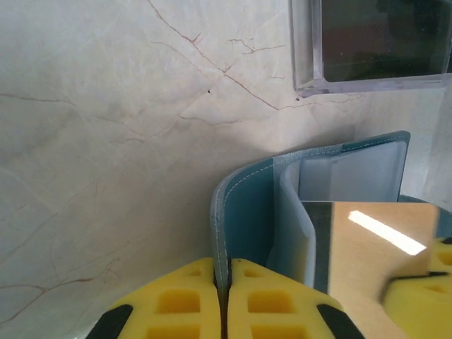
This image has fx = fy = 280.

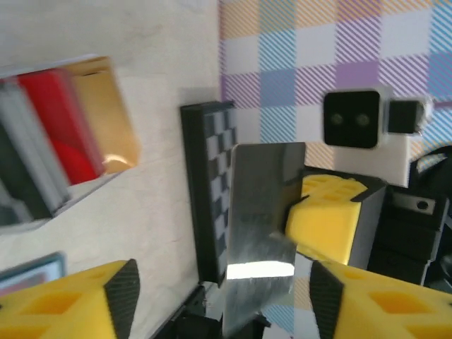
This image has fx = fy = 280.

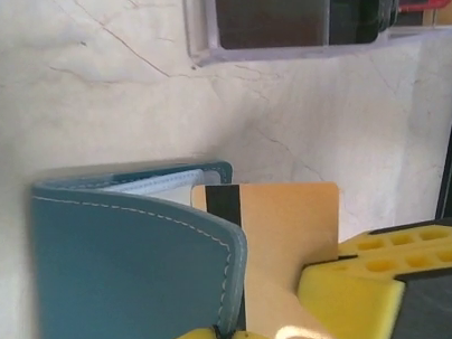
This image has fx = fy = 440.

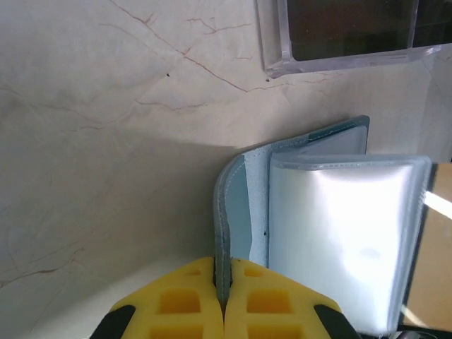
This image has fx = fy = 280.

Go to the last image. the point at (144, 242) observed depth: 9.7 centimeters
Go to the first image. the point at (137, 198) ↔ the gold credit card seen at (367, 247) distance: 8.8 centimeters
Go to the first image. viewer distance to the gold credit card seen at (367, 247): 10.7 centimeters
